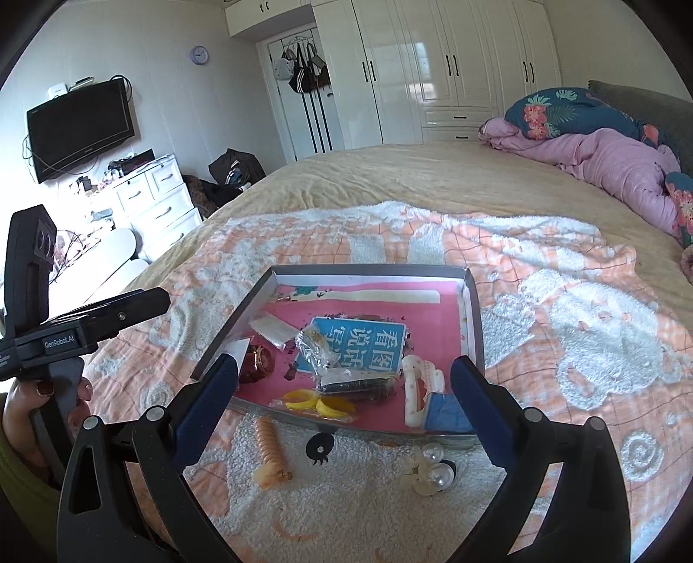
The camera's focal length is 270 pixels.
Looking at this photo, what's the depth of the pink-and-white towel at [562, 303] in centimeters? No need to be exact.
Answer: 27 cm
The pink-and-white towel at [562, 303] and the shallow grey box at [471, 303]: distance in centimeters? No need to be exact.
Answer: 15 cm
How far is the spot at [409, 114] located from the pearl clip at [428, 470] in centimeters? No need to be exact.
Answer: 269 cm
